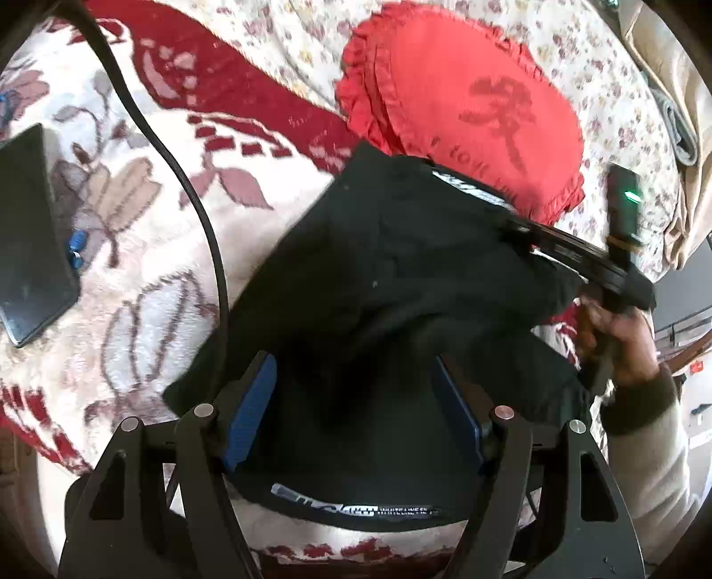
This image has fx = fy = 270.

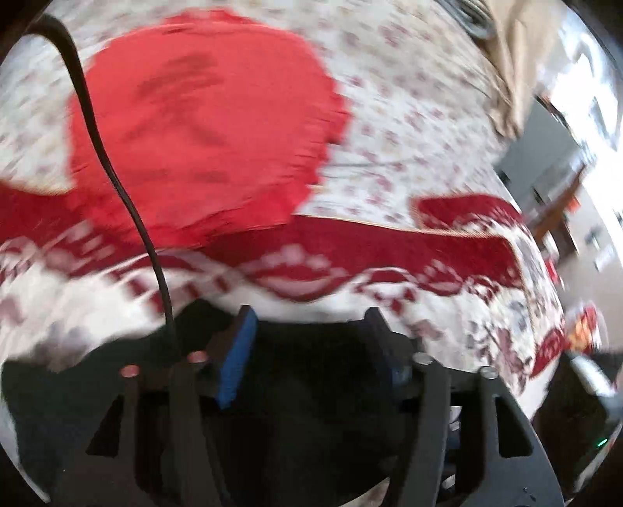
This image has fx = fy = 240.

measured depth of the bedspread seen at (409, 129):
453 millimeters.
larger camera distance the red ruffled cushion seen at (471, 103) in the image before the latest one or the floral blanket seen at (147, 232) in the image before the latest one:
The red ruffled cushion.
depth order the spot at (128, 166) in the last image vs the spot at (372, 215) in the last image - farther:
The spot at (372, 215) in the last image.
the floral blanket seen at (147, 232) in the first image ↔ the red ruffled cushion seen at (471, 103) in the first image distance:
339 millimeters.
